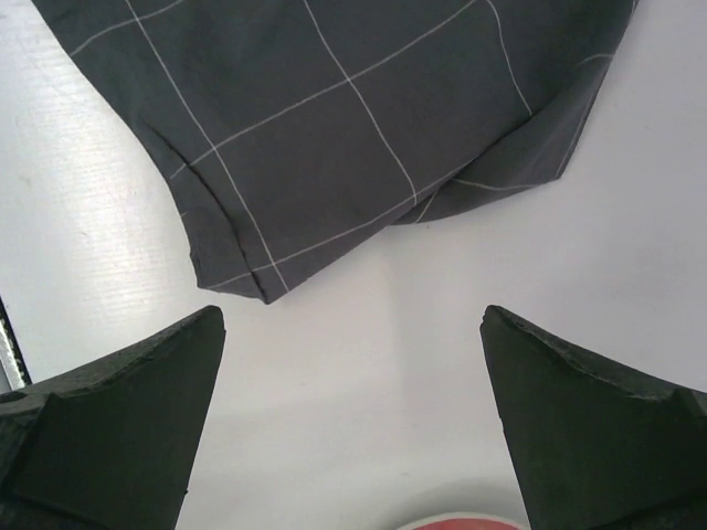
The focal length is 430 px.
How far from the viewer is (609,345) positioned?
363mm

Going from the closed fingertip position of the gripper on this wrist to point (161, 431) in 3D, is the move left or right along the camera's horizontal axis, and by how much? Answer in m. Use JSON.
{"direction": "left", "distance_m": 0.044}

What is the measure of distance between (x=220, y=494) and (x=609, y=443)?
338 mm

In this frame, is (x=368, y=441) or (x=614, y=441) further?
(x=368, y=441)

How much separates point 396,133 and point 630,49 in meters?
0.192

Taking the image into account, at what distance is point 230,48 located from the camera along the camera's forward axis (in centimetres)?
25.9

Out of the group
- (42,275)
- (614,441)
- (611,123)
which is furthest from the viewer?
(611,123)

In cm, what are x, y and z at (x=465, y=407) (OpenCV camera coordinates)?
(9.0, 11.8, 35.5)

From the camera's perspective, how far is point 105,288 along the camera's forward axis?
288 mm

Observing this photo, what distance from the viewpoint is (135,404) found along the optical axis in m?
0.089

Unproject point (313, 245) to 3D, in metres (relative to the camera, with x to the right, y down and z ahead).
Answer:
(-0.026, -0.012, 0.261)

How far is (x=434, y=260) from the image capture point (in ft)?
1.054

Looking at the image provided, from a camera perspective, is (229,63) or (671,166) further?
(671,166)

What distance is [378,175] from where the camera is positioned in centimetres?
26.7

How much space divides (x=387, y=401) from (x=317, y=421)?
2.24 inches

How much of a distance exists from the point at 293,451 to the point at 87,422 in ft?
0.959

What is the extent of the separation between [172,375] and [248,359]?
216mm

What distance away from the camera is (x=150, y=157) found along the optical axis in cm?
26.9

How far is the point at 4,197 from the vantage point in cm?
26.6

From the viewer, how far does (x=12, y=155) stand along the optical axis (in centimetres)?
26.2

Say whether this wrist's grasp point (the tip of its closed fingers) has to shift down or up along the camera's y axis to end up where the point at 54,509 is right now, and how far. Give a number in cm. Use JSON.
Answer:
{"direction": "down", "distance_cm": 2.2}

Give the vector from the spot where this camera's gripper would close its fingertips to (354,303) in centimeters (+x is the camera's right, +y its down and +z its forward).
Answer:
(0.0, 1.1, 16.9)

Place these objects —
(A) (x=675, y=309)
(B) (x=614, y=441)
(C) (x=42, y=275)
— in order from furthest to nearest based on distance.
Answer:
(A) (x=675, y=309) → (C) (x=42, y=275) → (B) (x=614, y=441)

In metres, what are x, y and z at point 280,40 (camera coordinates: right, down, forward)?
(-0.047, -0.138, 0.263)

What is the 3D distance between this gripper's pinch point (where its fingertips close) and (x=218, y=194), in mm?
154

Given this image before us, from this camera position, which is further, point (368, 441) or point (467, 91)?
point (368, 441)

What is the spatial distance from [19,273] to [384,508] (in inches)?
12.93
